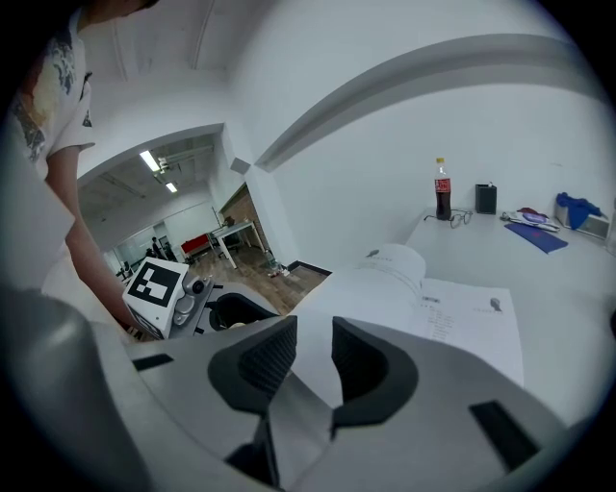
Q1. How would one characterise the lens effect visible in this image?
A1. Strong fisheye distortion with dark corners.

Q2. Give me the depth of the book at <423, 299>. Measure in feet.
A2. 0.7 feet.

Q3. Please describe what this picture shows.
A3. A wide-angle view past the dark jaws of a gripper shows an open book or booklet and a bottle of dark drink on a white table, with a person holding a device bearing a black-and-white marker at the left and a larger room in the background.

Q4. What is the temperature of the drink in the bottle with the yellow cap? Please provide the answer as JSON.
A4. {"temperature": null, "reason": "The temperature of the drink cannot be determined from the photo."}

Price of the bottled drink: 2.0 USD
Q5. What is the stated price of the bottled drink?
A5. 2.0 USD

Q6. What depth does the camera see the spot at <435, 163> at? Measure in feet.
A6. 1.7 feet.

